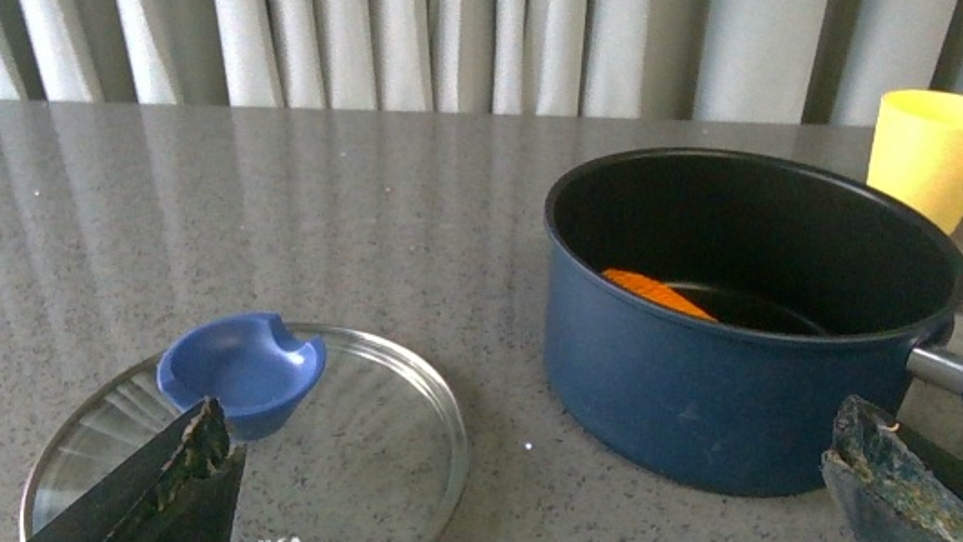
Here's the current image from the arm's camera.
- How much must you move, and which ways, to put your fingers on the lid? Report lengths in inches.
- Left by 2.1 inches, down by 6.1 inches, forward by 5.1 inches
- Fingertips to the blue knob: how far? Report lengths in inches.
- 8.1 inches
